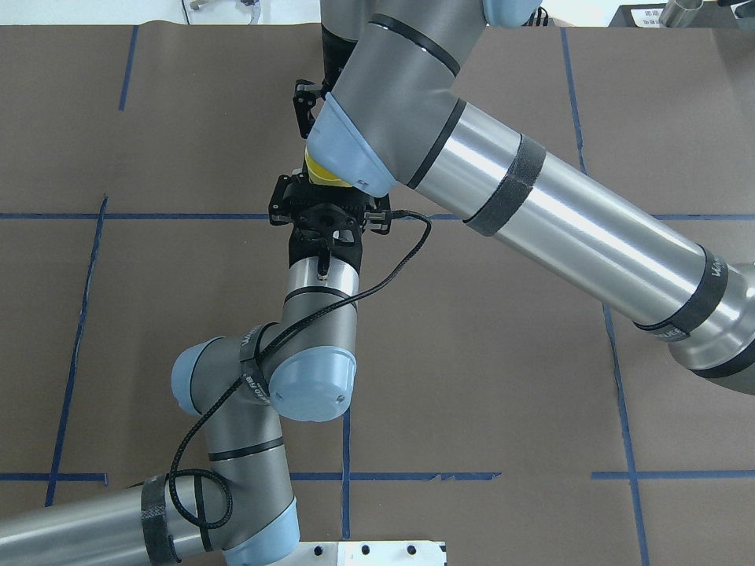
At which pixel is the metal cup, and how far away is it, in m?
(677, 14), 1.077 m
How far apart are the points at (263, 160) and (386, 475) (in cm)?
54.3
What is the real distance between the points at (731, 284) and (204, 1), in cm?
117.4
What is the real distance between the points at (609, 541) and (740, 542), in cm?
17.6
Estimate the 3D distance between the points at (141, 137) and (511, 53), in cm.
68.3
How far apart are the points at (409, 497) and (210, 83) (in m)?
0.769
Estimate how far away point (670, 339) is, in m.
0.431
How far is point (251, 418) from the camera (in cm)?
53.3
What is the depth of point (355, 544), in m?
0.714
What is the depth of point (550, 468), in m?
0.765
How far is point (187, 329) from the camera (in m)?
0.829
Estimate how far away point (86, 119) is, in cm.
96.6
